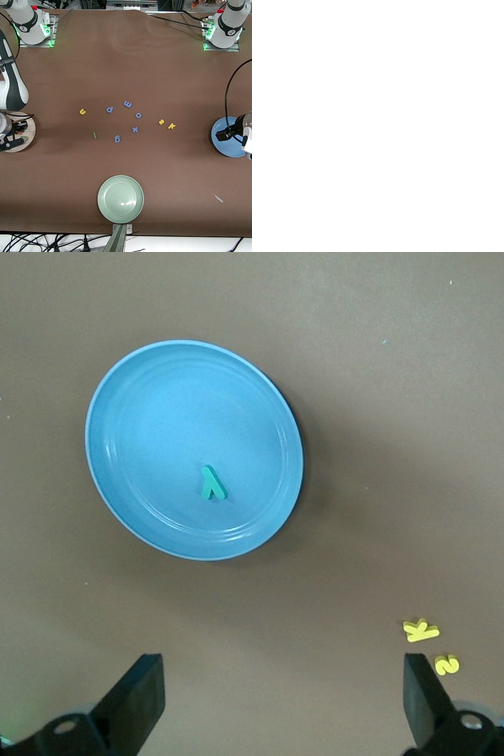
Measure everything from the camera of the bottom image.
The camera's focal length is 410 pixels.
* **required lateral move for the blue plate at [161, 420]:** left
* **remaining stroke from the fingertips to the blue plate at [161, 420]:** 8 in
